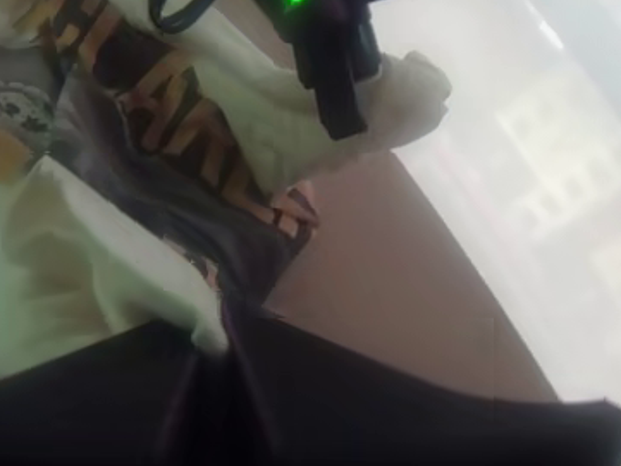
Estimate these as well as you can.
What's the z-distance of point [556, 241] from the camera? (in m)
0.744 meters.

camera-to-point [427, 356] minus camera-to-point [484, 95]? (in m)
-0.231 meters.

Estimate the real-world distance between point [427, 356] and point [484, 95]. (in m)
0.384 meters.

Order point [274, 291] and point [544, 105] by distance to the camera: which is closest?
Point [274, 291].

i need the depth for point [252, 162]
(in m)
0.460 meters.

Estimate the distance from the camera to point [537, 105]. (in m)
0.689 meters.

